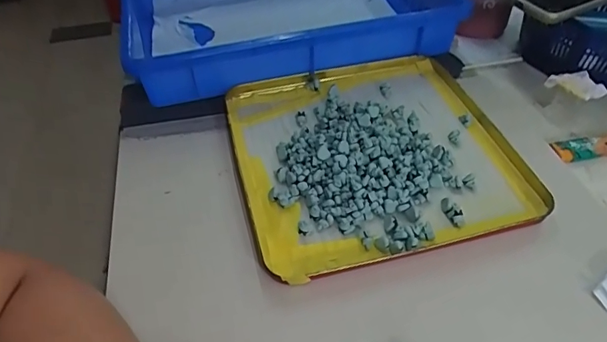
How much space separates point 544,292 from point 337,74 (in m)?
0.30

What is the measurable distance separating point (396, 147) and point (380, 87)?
0.329 ft

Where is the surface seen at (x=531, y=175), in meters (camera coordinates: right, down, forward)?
(0.199, 0.004, 0.404)

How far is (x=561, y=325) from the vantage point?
0.31 metres

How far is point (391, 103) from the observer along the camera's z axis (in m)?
0.49

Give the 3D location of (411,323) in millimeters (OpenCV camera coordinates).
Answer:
(73, 103, 312)

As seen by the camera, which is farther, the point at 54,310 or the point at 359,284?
the point at 359,284

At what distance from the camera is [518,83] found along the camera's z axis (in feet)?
1.71

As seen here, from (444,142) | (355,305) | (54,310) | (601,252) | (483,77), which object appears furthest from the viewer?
(483,77)

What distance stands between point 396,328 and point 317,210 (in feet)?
0.36

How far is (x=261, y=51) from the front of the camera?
463 mm

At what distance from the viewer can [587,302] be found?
32.2 cm

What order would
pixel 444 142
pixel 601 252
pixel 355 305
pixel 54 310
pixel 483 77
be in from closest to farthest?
pixel 54 310 → pixel 355 305 → pixel 601 252 → pixel 444 142 → pixel 483 77

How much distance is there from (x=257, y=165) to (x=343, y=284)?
0.454 ft

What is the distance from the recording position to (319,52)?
486 mm

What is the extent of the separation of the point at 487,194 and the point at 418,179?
0.06 m

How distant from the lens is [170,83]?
1.612 ft

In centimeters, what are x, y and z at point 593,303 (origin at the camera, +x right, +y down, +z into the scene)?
(20.2, 9.2, 32.2)

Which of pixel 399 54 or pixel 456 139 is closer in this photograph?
pixel 456 139

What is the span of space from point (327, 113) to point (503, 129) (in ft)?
0.56

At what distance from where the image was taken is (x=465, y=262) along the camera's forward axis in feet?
1.12

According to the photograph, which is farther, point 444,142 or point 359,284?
point 444,142

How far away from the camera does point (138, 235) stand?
1.981 ft
